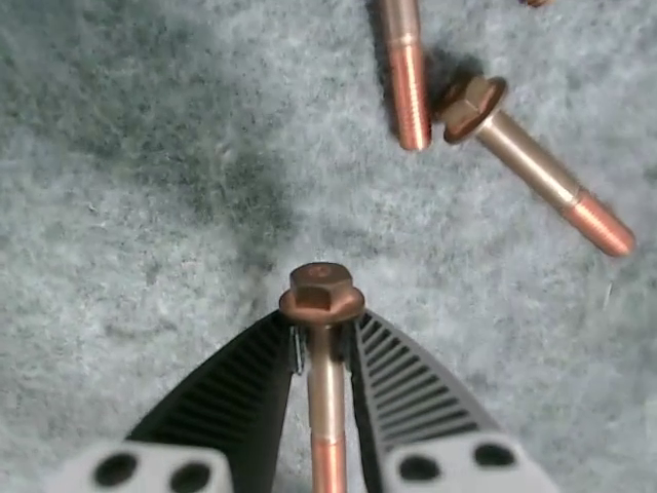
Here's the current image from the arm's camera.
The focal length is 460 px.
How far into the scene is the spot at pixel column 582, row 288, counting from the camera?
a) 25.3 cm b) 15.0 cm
b) 15.0 cm
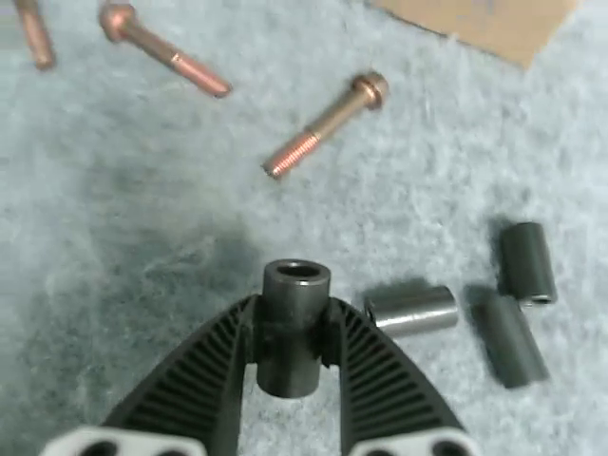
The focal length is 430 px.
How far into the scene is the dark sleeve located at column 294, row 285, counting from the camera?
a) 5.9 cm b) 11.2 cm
b) 11.2 cm
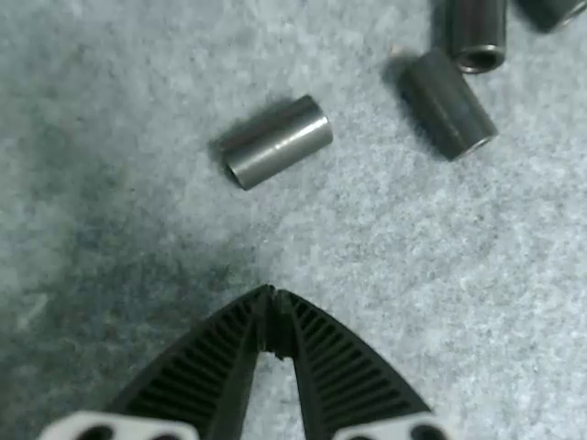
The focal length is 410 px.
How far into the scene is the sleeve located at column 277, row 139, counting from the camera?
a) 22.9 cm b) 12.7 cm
b) 12.7 cm
